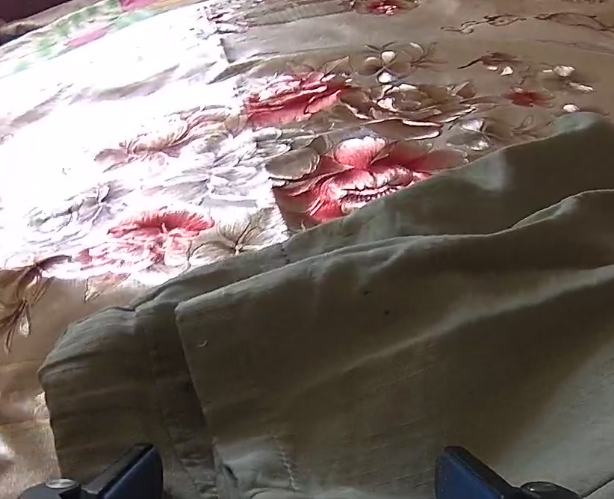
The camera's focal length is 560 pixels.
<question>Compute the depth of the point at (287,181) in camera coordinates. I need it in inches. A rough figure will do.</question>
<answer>about 13in</answer>
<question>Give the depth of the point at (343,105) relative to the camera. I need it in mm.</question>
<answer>about 408mm</answer>
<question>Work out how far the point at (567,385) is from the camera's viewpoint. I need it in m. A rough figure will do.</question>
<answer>about 0.15m</answer>
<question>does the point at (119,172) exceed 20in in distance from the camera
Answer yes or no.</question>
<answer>no</answer>
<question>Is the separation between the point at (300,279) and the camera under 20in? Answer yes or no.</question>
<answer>yes</answer>
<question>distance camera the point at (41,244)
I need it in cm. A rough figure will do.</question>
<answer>about 32cm</answer>
